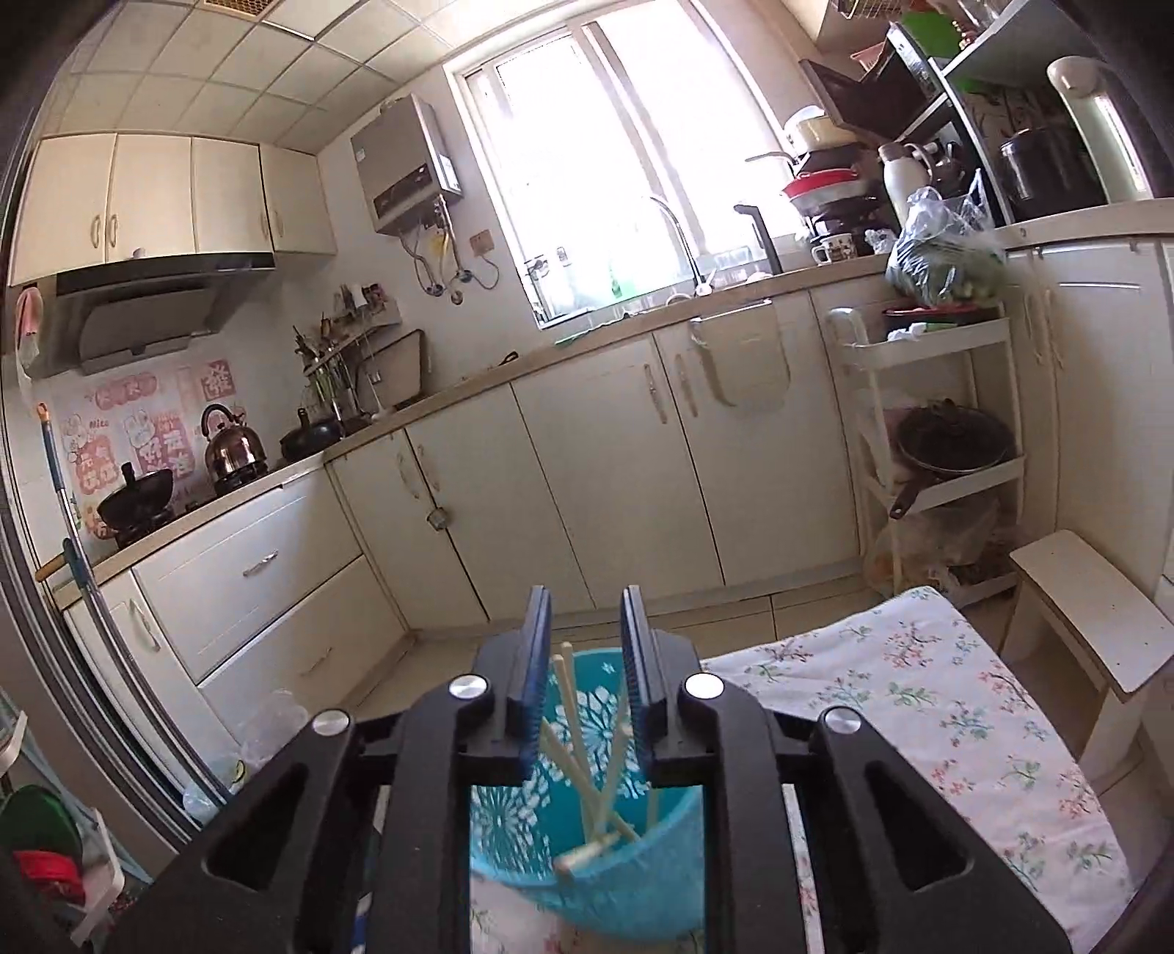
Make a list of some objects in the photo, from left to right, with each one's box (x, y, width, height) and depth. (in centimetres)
metal kettle: [200, 403, 66, 79], 117.1 cm
clear plastic bag: [238, 690, 71, 82], 73.2 cm
gray water heater: [351, 94, 111, 141], 125.6 cm
clear plastic bag: [864, 492, 135, 105], 71.1 cm
black frying pan: [889, 400, 127, 120], 71.6 cm

